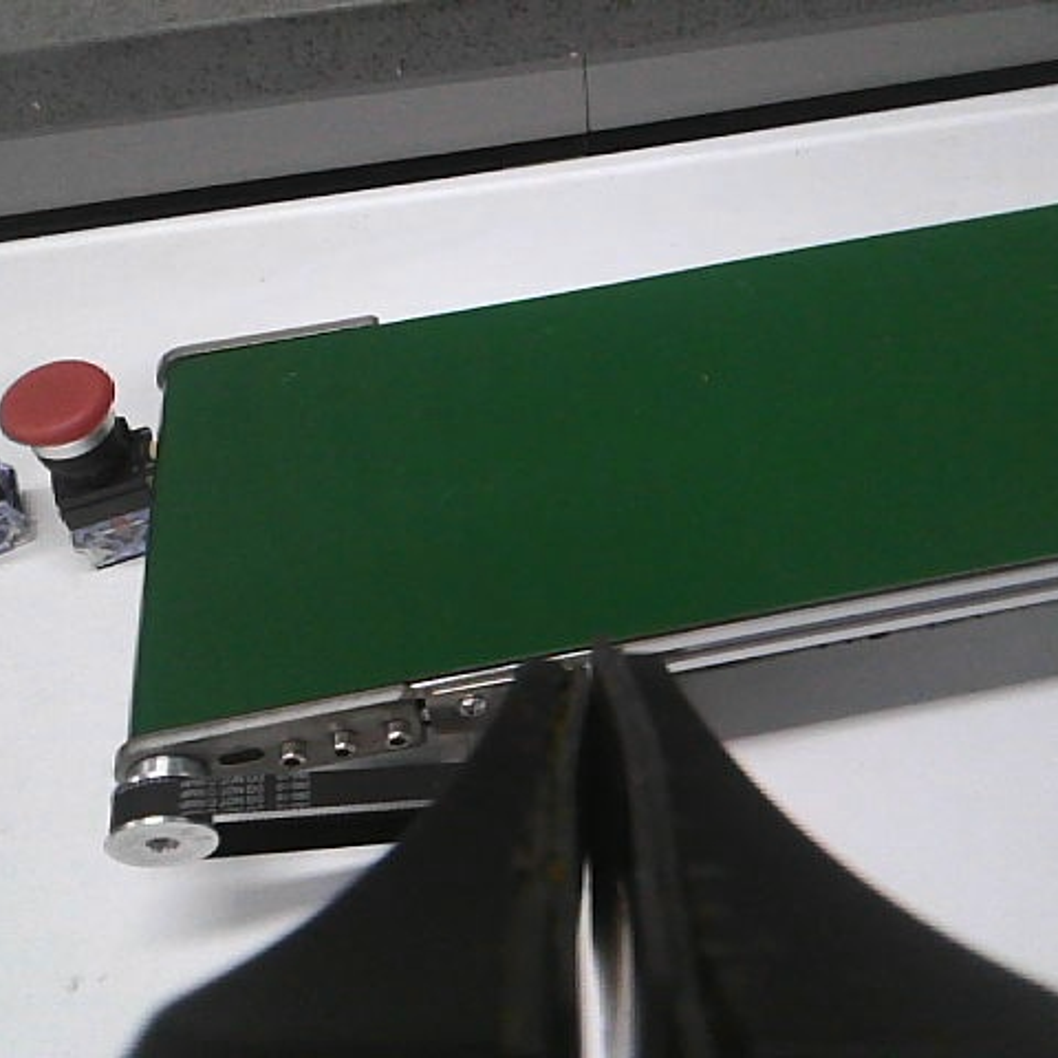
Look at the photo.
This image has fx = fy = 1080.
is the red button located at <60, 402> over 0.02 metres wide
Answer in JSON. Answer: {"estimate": true}
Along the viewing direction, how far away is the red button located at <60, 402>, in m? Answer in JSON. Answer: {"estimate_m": 0.371}
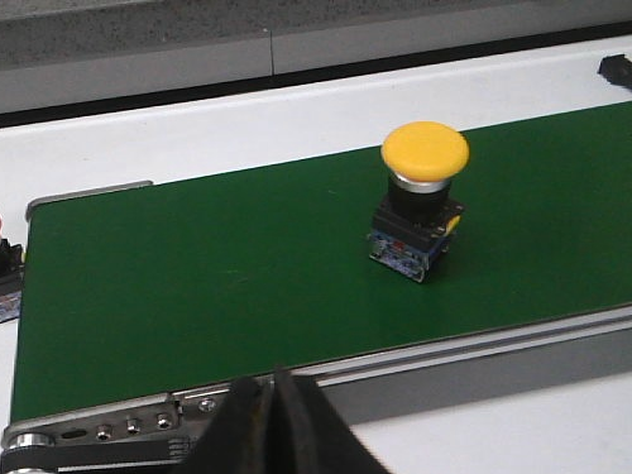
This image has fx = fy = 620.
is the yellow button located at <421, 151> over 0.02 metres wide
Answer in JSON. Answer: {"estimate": true}
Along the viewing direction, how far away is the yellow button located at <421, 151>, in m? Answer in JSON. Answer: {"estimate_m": 0.272}
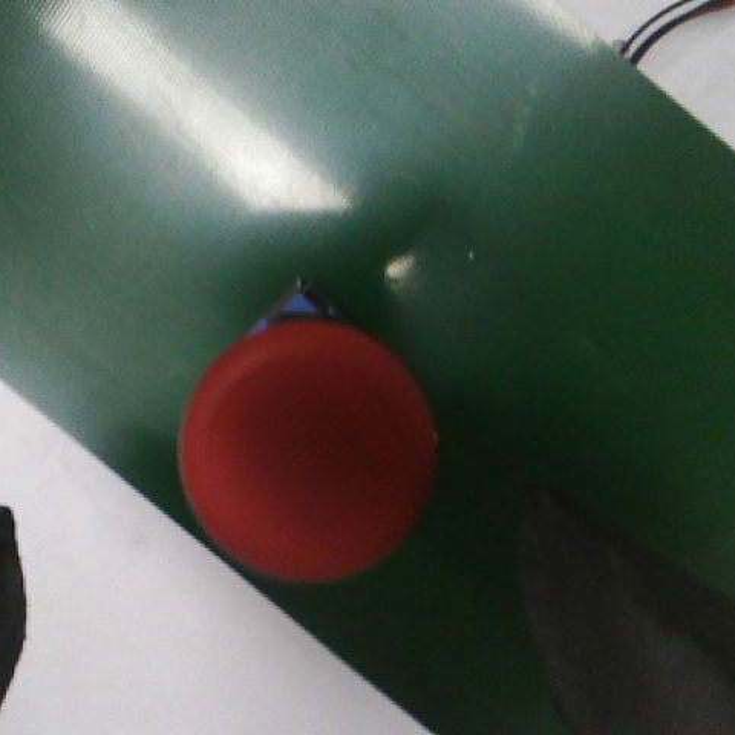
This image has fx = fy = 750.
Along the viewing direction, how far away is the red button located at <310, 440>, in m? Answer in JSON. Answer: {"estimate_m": 0.110}
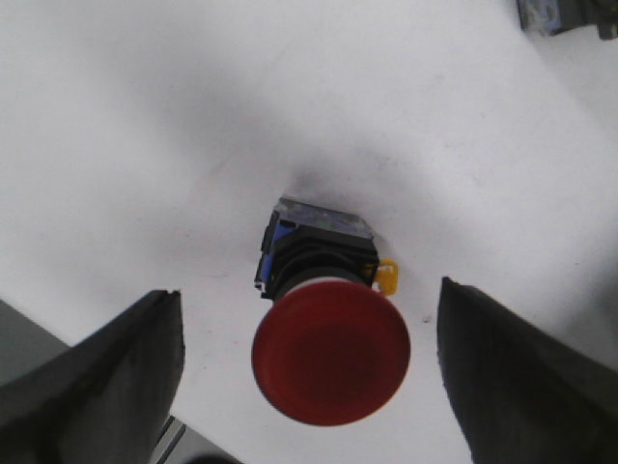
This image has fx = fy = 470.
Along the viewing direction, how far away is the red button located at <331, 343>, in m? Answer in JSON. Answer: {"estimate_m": 0.112}
